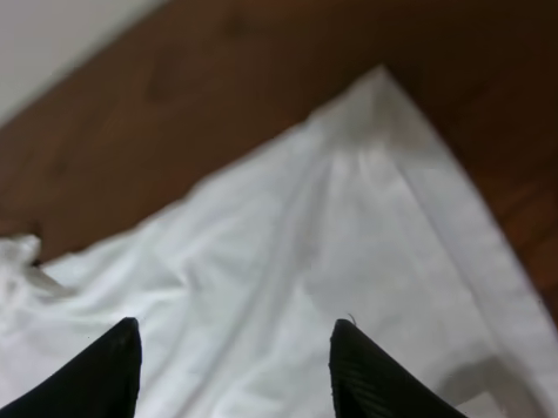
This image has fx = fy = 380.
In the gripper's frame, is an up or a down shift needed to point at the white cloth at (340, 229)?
down
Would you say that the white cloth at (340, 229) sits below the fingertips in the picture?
no
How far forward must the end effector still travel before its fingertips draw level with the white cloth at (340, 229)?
6.0 in
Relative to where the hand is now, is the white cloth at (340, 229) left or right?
right
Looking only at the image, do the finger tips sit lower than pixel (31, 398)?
no
